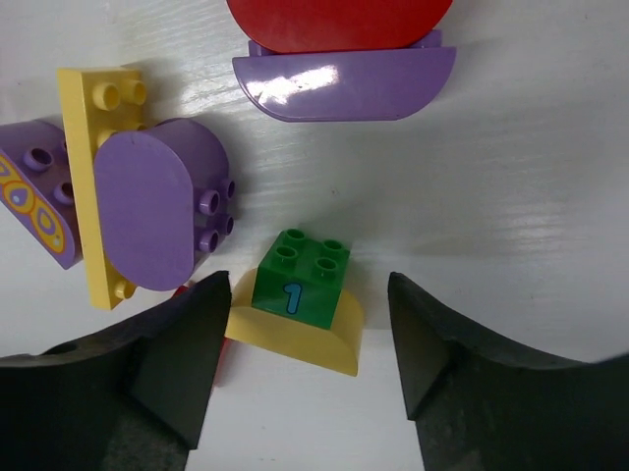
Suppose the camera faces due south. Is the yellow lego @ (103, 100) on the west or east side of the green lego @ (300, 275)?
east
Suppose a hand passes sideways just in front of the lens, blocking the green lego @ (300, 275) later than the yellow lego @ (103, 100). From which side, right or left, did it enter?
left
